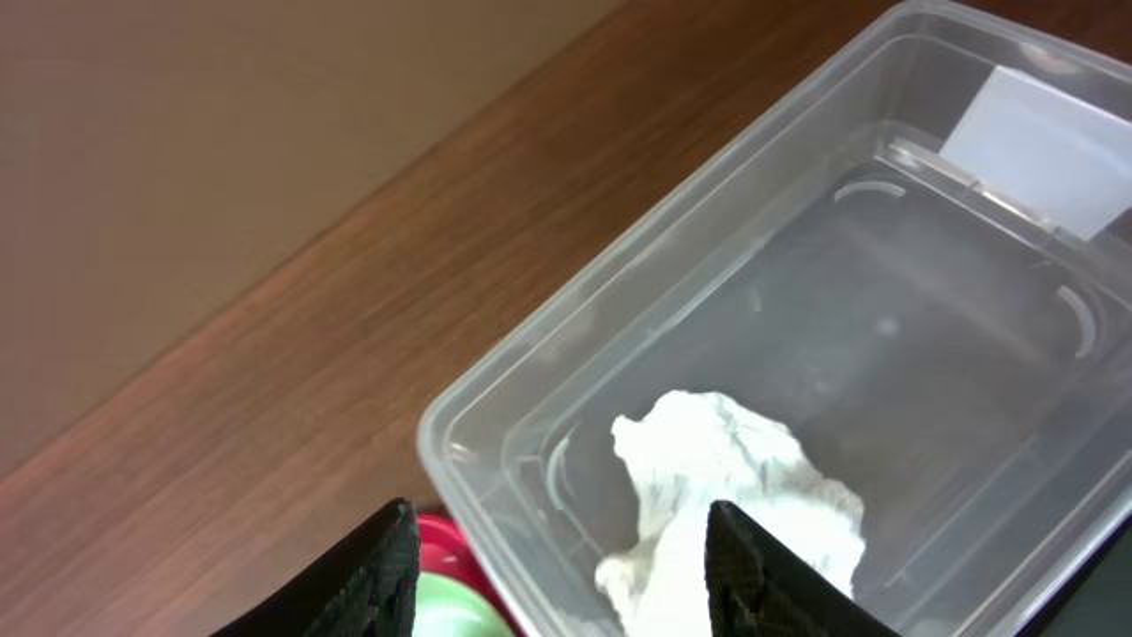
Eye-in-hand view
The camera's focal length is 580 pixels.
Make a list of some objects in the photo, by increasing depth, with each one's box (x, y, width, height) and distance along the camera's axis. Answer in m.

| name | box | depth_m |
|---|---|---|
| white paper | [941, 67, 191, 174] | 0.267 |
| crumpled white tissue | [594, 391, 271, 246] | 0.269 |
| clear plastic bin | [419, 4, 713, 633] | 0.294 |
| red bowl | [417, 513, 101, 122] | 0.309 |

